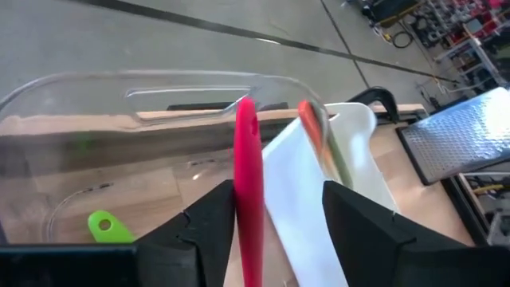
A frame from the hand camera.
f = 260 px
1. If you edit the photo so the green utensil at pixel (104, 226) and the handle at pixel (248, 175) trade places, would the green utensil at pixel (104, 226) then be on the right or left of the handle at pixel (248, 175)?
Right.
2. Using the usual image convention with the origin at the top-left corner, which has a smaller row index: the handle at pixel (248, 175) or the green utensil at pixel (104, 226)?
The handle.
3. To carry something from the handle at pixel (248, 175) over to the green utensil at pixel (104, 226), which direction in the camera image does the arm travel, right or left?
Left.
4. If a function returns true when its first argument is farther from the camera, does `check(the green utensil at pixel (104, 226), the handle at pixel (248, 175))` return true?
Yes.
